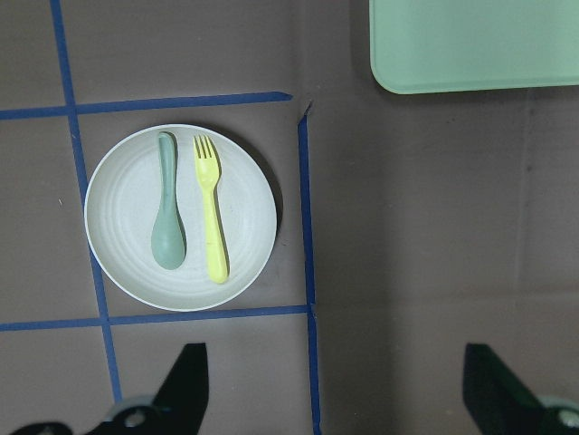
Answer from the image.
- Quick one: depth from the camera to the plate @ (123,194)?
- 45.6cm.
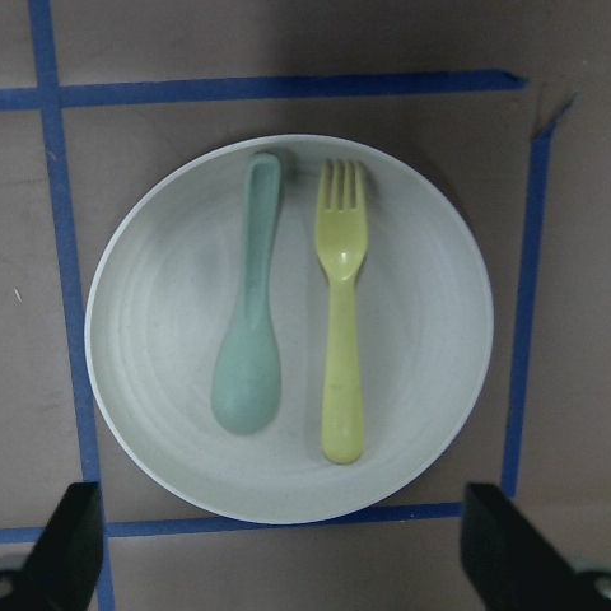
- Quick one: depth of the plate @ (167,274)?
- 30.4cm.
